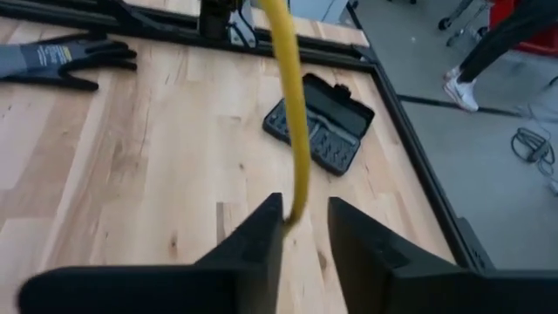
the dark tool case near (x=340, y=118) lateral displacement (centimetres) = 10 right
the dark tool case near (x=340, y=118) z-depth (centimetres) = 52
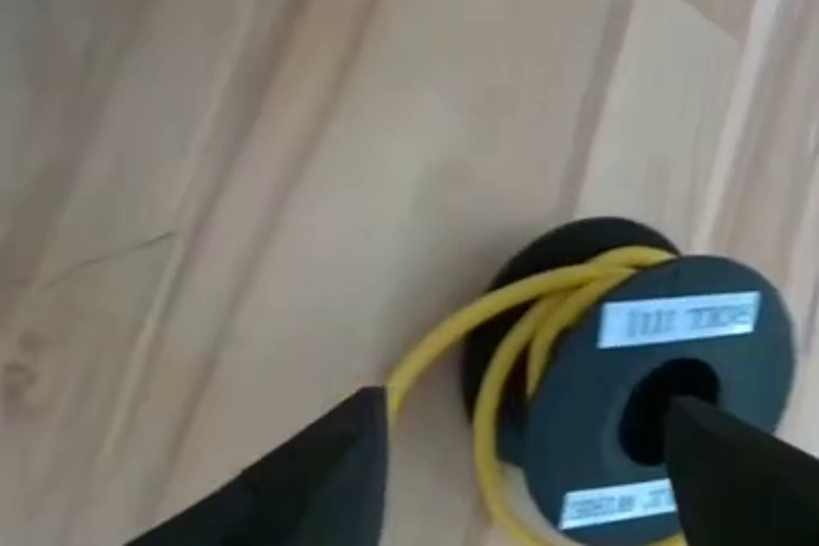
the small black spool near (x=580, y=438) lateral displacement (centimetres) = 1 right
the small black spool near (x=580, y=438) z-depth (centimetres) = 14
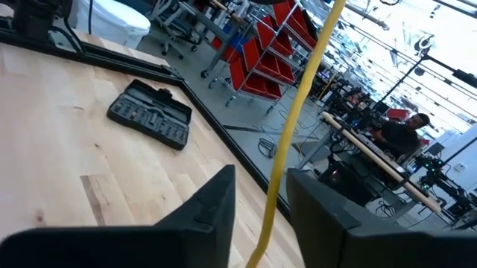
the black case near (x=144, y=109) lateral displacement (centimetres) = 21 left
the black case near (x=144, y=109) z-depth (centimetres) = 50
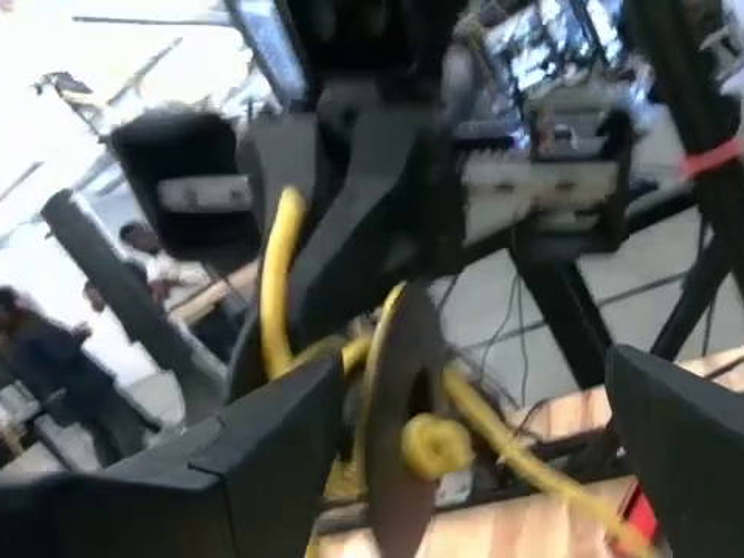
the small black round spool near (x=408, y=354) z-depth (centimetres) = 12
